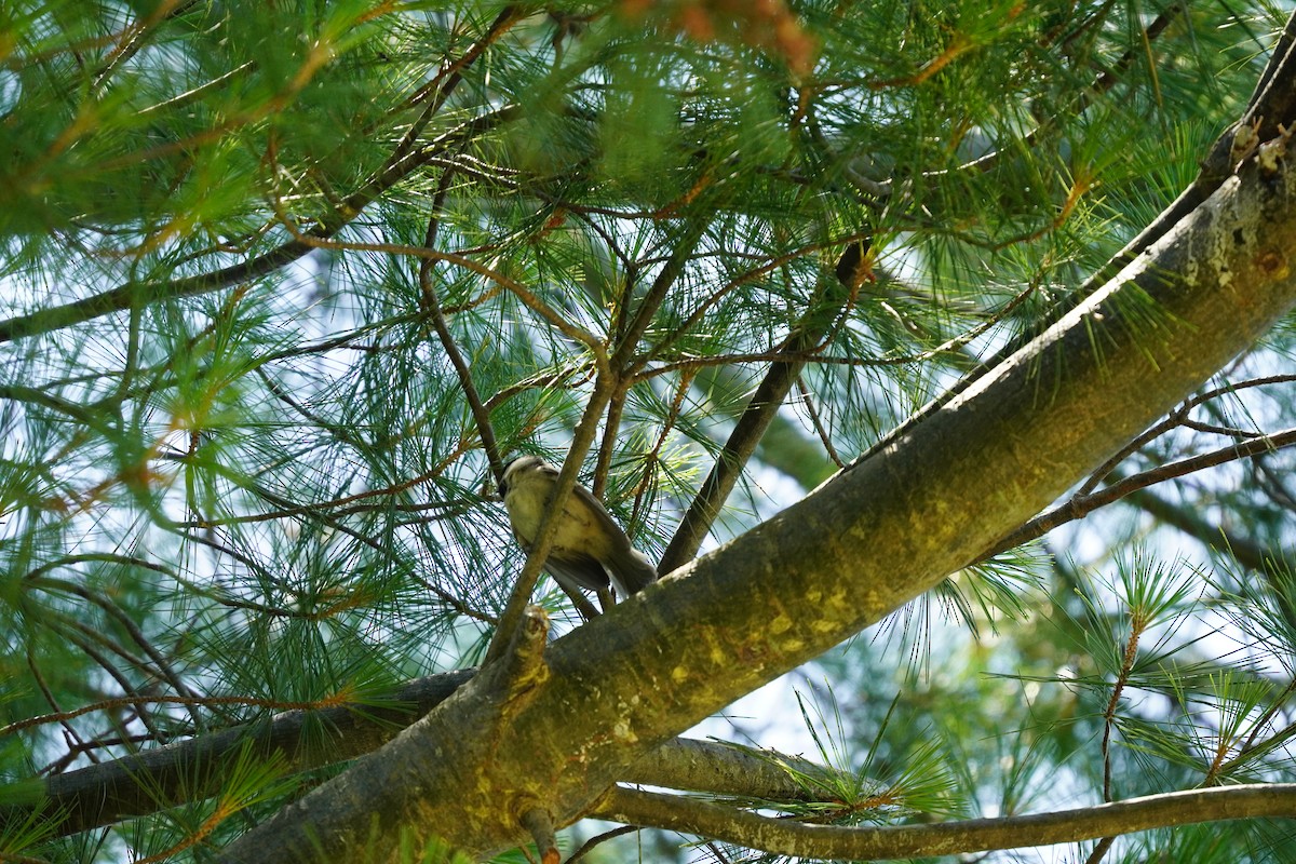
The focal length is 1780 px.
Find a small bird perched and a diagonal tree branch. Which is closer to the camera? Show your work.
Small bird perched: pixel (575, 531), depth ~ 107.3 cm
Diagonal tree branch: pixel (765, 408), depth ~ 97.4 cm
Comparison: 97.4 < 107.3
Answer: diagonal tree branch
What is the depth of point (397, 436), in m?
1.047
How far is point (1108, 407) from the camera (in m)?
0.746
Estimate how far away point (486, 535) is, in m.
1.083
